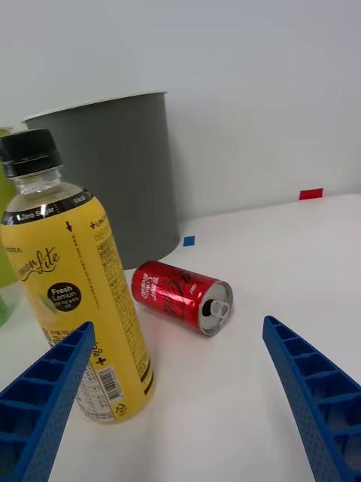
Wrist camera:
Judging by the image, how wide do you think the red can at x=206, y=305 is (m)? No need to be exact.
0.05 metres
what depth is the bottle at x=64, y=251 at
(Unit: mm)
160 millimetres
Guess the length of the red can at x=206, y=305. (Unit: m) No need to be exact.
0.11 metres
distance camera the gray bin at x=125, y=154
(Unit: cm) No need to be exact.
37 centimetres
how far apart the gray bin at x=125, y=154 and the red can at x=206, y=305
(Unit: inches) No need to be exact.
9 inches
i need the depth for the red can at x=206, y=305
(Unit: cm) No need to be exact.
27 centimetres
